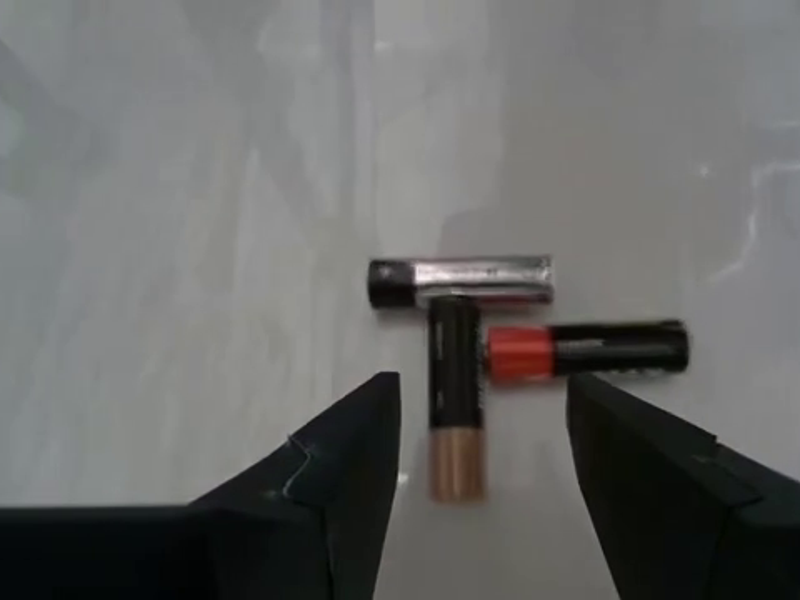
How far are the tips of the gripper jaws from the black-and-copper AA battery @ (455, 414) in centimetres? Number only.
1.6
